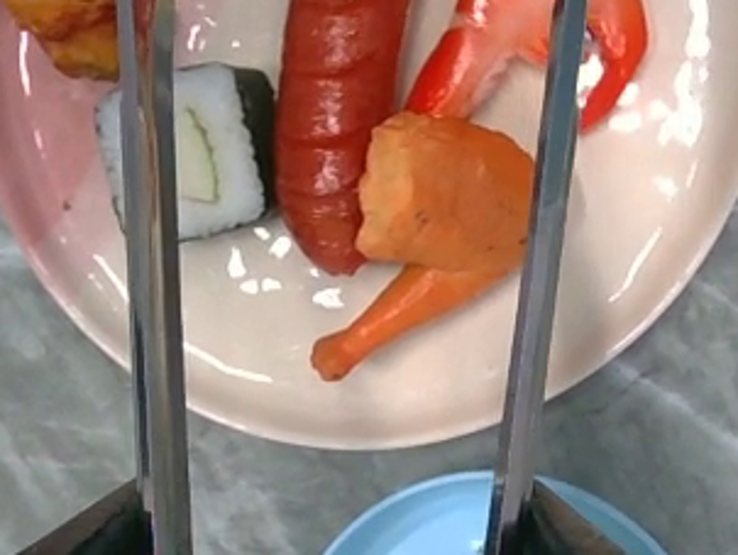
<question>What's the range from the camera to the surface at (235, 319)? Reply in plain English.</question>
<answer>The depth of the surface at (235, 319) is 268 millimeters.</answer>
<question>How far away from the viewer does the surface at (717, 492) sit? Reply in plain English.</question>
<answer>The distance between the lens and the surface at (717, 492) is 254 millimeters.</answer>
<question>which of the surface at (133, 551) and the surface at (57, 145) does the camera see from farther away
Reply in plain English.</question>
<answer>Of the pair the surface at (133, 551) and the surface at (57, 145), the one farther out is the surface at (57, 145).</answer>
<question>Which is farther away in this picture, the surface at (419, 419) or the surface at (404, 187)? Reply in plain English.</question>
<answer>Comparing the surface at (419, 419) with the surface at (404, 187), the object at greater depth is the surface at (419, 419).</answer>
<question>From this vantage point, how far off is the surface at (353, 199)? Reply in plain English.</question>
<answer>Along the camera's viewing axis, the surface at (353, 199) is 229 millimeters out.</answer>
